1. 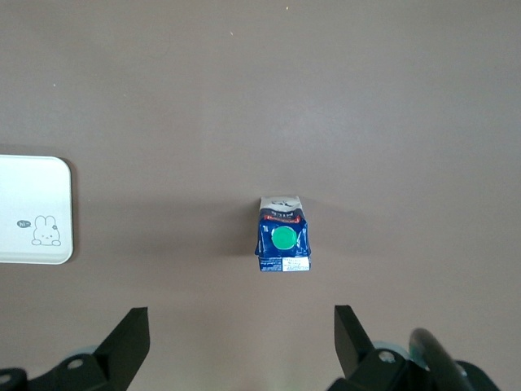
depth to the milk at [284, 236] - 0.434 m
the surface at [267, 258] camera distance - 0.443 m
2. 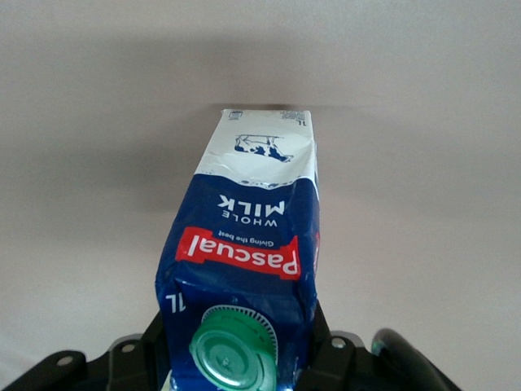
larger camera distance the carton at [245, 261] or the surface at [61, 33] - the surface at [61, 33]
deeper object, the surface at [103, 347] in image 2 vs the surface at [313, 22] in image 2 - the surface at [103, 347] in image 2
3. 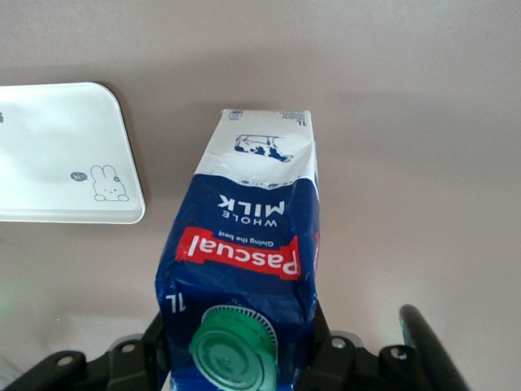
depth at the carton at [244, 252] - 0.130 m
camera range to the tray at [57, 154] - 0.475 m
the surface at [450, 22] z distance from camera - 0.332 m
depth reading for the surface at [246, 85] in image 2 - 0.299 m
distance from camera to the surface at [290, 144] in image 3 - 0.216 m
